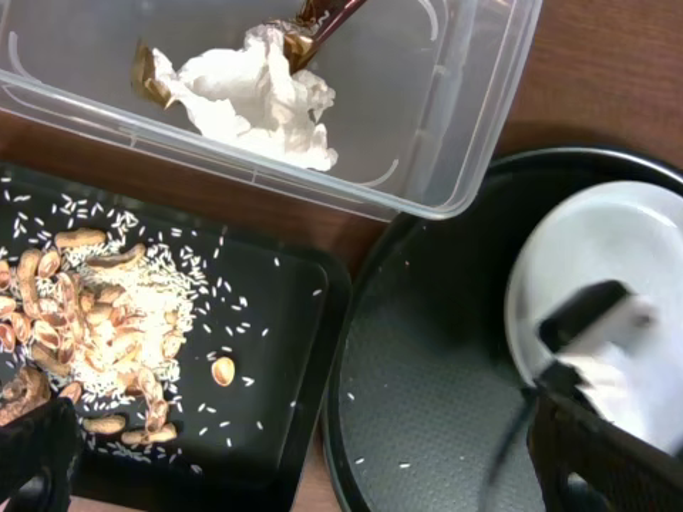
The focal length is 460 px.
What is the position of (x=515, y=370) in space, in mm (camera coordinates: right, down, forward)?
(130, 86, 356)

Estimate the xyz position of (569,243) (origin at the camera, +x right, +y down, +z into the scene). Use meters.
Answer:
(0.170, -0.009, 0.356)

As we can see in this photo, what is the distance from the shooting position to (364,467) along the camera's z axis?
339 mm

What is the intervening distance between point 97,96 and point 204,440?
0.25 m

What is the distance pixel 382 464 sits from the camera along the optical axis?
341mm

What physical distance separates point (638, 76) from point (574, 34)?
0.06 meters

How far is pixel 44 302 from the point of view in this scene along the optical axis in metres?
0.29

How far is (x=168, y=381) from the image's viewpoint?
0.32 meters

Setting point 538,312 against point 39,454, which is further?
point 538,312

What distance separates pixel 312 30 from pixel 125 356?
9.73 inches

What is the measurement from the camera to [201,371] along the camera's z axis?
31.9 cm

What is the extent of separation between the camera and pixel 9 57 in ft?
0.96

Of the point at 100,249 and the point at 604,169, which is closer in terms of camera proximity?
the point at 100,249

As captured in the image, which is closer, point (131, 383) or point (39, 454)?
point (39, 454)

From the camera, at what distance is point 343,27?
328 millimetres

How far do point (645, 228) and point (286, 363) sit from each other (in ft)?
0.94

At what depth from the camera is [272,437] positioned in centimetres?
32.9
